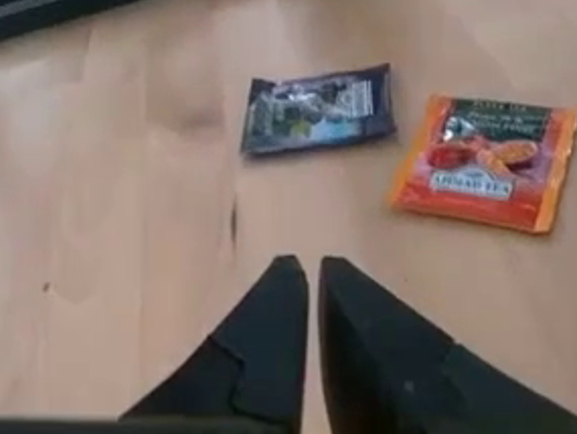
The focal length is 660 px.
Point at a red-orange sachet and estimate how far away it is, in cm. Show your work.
Location: (482, 171)
Edge pixels: (414, 146), (566, 173)
Span in pixels = sqrt((566 - 414)^2 + (173 - 146)^2) = 154 px
Actual span: about 6.2 cm
Distance from the camera = focal length * actual span / span in pixels = 660 * 6.2 / 154 = 26.6 cm
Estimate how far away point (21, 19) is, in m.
0.524
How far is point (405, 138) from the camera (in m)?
0.307
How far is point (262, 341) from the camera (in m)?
0.076
